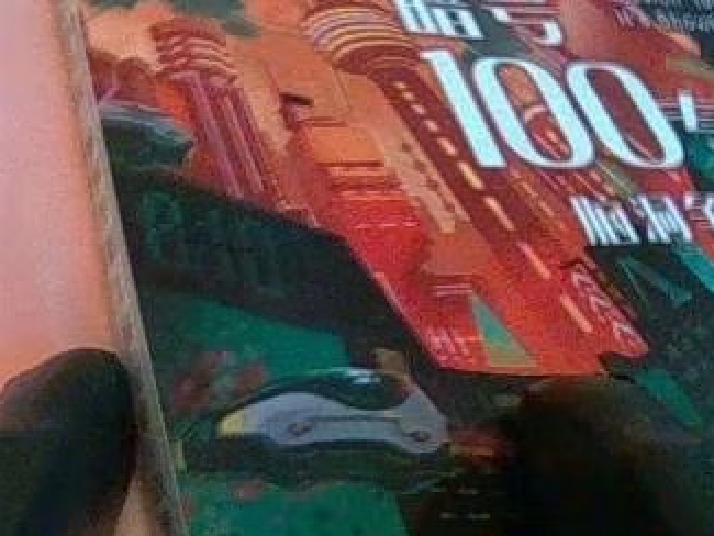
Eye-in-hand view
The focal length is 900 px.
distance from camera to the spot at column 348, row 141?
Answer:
about 12.8cm
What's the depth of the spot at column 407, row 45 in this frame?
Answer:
about 14.6cm
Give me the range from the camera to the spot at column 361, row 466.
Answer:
about 9.7cm
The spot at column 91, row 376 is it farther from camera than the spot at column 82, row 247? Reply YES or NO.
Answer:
NO
